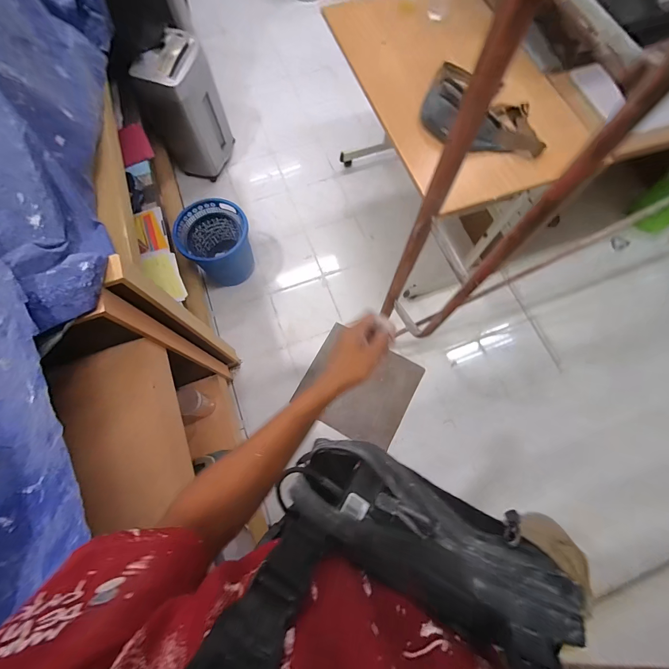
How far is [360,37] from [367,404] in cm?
146.5

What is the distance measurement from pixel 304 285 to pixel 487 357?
96.5 cm

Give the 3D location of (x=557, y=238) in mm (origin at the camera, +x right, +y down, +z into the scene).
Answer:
(1347, -579, 1848)

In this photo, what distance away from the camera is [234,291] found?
5.221 feet

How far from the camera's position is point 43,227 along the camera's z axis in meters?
0.72

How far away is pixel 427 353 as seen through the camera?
1.47 metres

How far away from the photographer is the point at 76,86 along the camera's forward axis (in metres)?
0.87

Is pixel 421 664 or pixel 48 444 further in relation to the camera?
pixel 48 444

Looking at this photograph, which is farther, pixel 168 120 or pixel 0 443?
pixel 168 120

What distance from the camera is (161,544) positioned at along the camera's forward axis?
0.867 ft

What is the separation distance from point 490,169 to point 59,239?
1.16 m

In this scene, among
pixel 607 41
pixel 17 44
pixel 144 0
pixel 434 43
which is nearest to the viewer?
pixel 607 41

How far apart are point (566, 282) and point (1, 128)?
2.25 m

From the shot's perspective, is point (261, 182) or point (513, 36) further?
point (261, 182)

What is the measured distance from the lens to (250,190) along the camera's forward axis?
1.84 m

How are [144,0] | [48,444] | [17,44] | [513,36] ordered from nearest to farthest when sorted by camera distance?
[513,36] → [48,444] → [17,44] → [144,0]

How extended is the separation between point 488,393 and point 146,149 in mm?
1891

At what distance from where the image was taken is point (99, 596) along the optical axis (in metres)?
0.21

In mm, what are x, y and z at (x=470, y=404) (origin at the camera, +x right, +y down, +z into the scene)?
(624, 320, 1402)

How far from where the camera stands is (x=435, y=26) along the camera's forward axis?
3.750ft

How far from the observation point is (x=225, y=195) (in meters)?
1.80

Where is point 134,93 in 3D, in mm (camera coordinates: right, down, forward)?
(-972, -1169, 1483)

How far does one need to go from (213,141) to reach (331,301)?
1.09 meters
